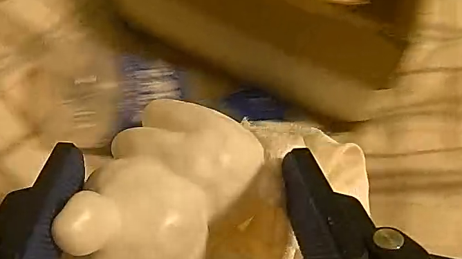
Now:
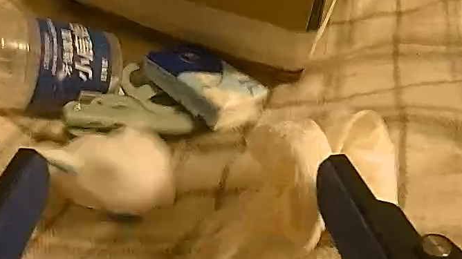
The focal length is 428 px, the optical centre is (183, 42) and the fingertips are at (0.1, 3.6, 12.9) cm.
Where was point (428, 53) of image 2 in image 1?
out of view
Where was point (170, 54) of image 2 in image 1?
[243, 99]
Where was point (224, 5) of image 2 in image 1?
[300, 54]
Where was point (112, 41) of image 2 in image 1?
[184, 80]
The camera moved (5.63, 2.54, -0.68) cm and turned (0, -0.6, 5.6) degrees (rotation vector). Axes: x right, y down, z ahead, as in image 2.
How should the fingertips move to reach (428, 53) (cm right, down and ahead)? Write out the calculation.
In image 1: out of view, so can't triangulate
Depth ≈ 26.9 cm
Right of the camera ≈ 17.5 cm
Down from the camera ≈ 0.8 cm
Offset = (right, down, depth) − fingertips = (17.5, 0.8, 26.9) − (0.1, 3.6, 12.9) = (17.4, -2.8, 14.0) cm
If I closed now, would that point be between the fingertips? no
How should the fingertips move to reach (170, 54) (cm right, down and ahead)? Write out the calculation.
In image 1: (243, 99)
Lens distortion: small
Without the rotation = (243, 99) rotated by (0, 0.6, -5.6) degrees = (253, 93)
Disparity in x = 253 − 170 = 83 px
Pixels from centre = 253 − 183 = 70 px
Depth = (focal length × move right − pixels from centre × move ahead) ÷ disparity = (428 × 5.63 − 70 × (-0.68)) ÷ 83 = (2409.64 − (-47.6)) ÷ 83 = 2457.24 ÷ 83 = 29.6 cm
Right of the camera = (x − centre x) × depth ÷ focal length = (170 − 183) × 29.6 ÷ 428 = -0.9 cm
Down from the camera = (y − centre y) × depth ÷ focal length = (54 − 42) × 29.6 ÷ 428 = 0.8 cm
Offset = (right, down, depth) − fingertips = (-0.9, 0.8, 29.6) − (0.1, 3.6, 12.9) = (-1.0, -2.8, 16.7) cm
If I closed now, would that point be between the fingertips? no
